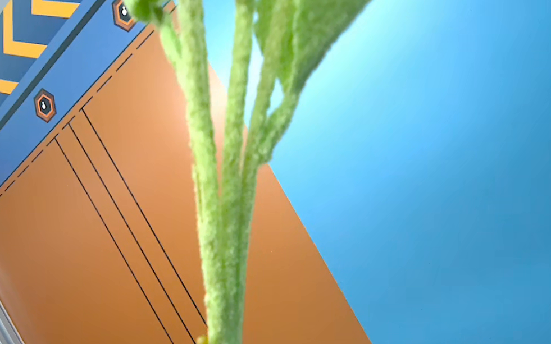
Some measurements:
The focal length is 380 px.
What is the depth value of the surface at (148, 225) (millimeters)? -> 541 mm.
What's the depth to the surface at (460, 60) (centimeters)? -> 41.6 cm.
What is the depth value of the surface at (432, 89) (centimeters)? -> 42.5 cm.
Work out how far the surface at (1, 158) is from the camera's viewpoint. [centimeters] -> 60.7 cm.
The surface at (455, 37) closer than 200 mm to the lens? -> No.
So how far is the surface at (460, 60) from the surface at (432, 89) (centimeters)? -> 3.4 cm.
